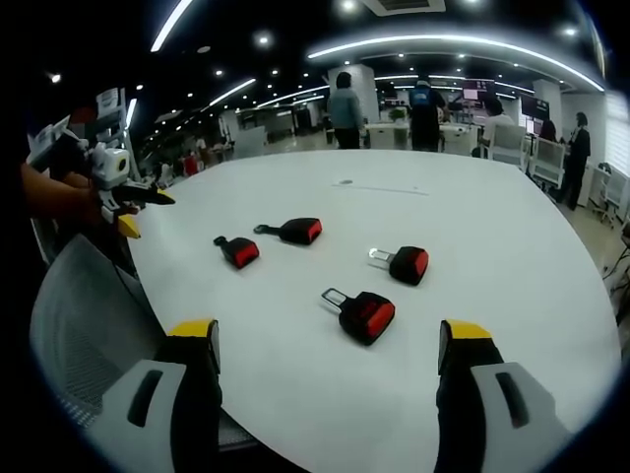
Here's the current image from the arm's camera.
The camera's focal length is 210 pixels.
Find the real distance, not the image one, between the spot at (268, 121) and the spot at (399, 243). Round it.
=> 588 cm.
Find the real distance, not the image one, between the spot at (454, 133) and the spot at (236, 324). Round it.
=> 310 cm.
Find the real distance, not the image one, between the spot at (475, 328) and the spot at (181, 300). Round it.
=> 39 cm.
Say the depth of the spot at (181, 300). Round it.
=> 29 cm.
